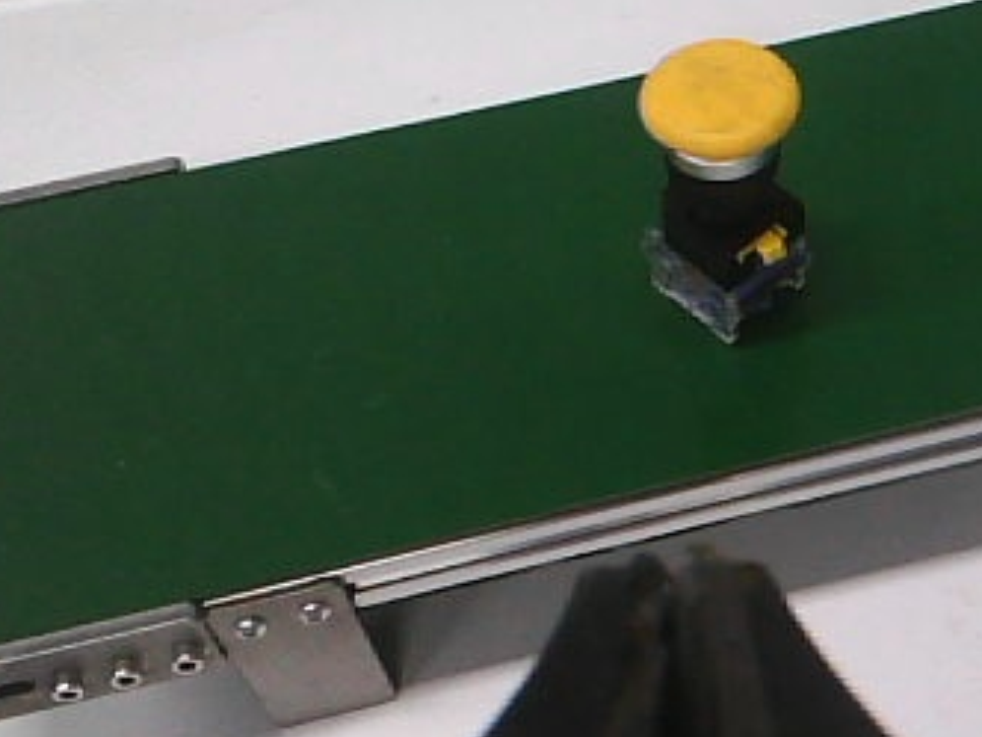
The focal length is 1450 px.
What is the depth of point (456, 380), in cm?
38.5
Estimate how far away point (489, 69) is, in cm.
56.2
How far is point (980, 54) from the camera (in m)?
0.45
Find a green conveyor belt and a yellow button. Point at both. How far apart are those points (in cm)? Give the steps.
Green conveyor belt: at (217, 380), depth ≈ 39.1 cm
Yellow button: at (717, 99), depth ≈ 33.0 cm
Gap across the image ≈ 14.8 cm
Depth gap = 39.1 − 33.0 = 6.1 cm
Straight-line distance = √(gap across the image² + depth gap²) = √(14.8² + 6.1²) = 16.0 cm
